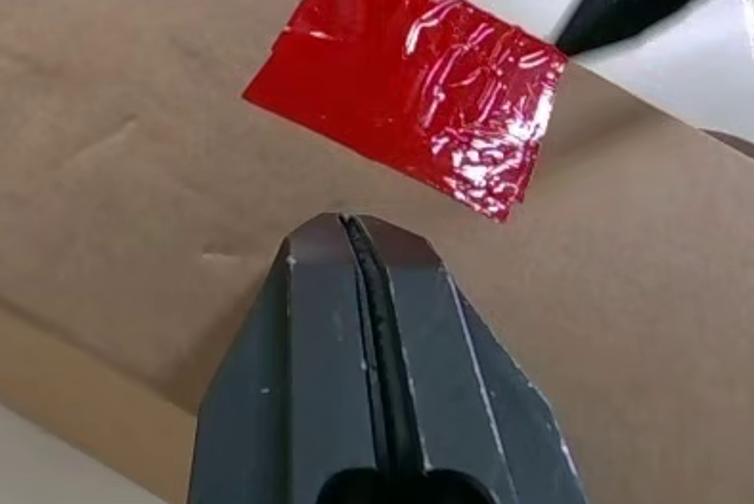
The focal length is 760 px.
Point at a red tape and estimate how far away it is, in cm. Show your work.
Position in the image: (385, 64)
Opposite edges: (291, 17), (539, 137)
Apparent span = sqrt((539 - 291)^2 + (137 - 17)^2) = 276 px
Actual span ≈ 4.6 cm
Distance = focal length * actual span / apparent span = 760 * 4.6 / 276 = 12.7 cm
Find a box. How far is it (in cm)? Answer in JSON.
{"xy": [23, 173], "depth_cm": 9.9}
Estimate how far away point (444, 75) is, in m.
0.126
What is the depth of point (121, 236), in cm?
9.8
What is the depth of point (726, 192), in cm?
12.9
